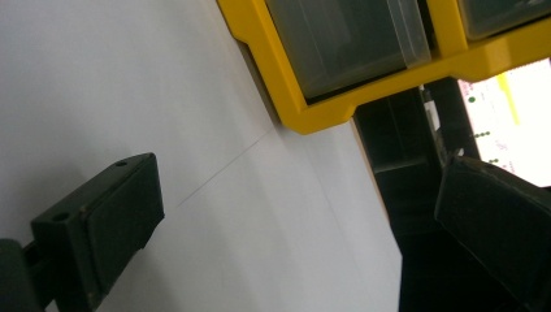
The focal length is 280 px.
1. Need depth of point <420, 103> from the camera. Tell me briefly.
119.8 centimetres.
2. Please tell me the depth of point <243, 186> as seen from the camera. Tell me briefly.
15.9 centimetres, roughly.
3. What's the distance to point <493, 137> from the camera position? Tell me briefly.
Close to 129.9 centimetres.
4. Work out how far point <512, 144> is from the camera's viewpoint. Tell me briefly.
Estimated at 127.3 centimetres.
